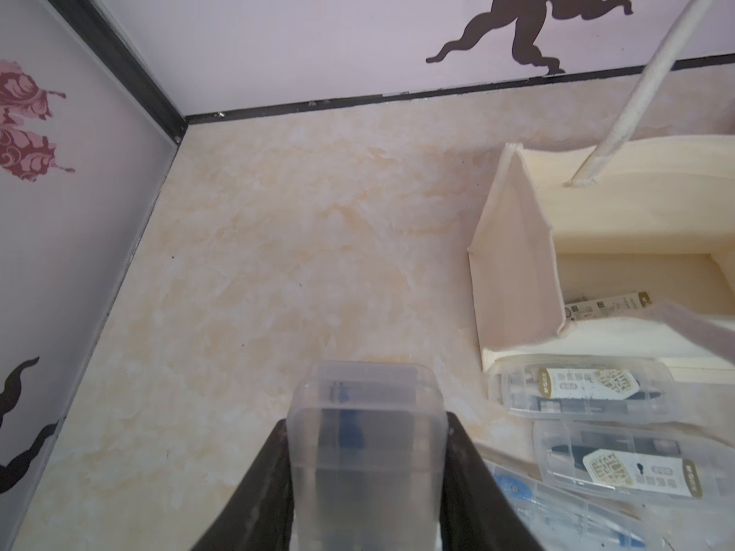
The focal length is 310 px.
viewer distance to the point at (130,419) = 33.6 cm
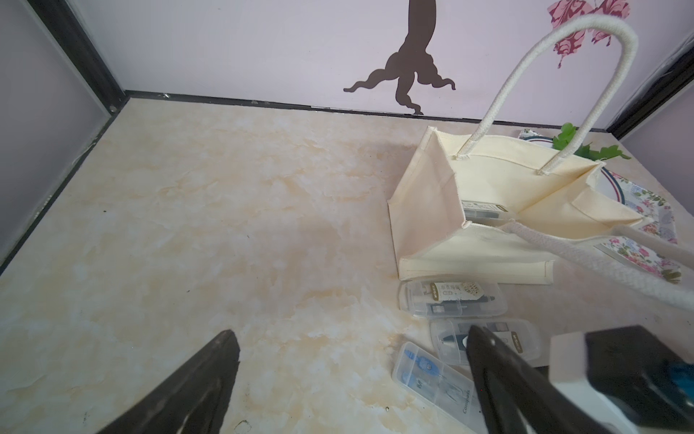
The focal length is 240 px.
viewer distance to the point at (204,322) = 27.3 cm
